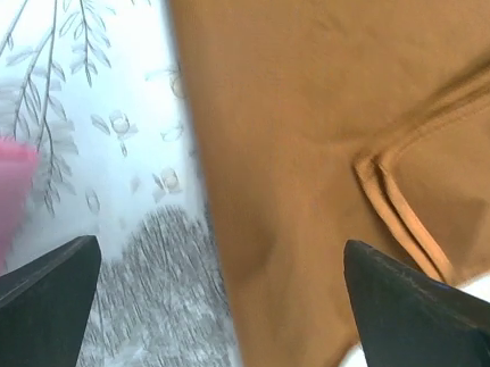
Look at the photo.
Does the cloth located at 388,74 have to shift right or left so it's in the horizontal middle of the photo?
Answer:
left
Say the robot moves its gripper 190 mm forward in the direction it's pointing. Would the fingertips end up past where they'd be level with the cloth located at 388,74? Reply YES or NO.
Answer:
YES
